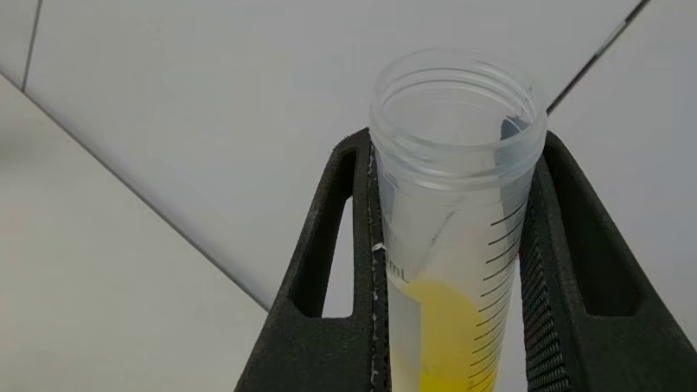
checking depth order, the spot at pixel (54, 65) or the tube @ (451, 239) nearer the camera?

the tube @ (451, 239)

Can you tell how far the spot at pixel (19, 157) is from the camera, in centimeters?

52.1 cm

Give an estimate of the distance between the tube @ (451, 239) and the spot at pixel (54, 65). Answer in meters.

0.541 m

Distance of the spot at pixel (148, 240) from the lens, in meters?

0.521 m

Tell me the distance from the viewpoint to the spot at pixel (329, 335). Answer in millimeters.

80 mm

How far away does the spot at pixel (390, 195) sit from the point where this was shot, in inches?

4.3 in

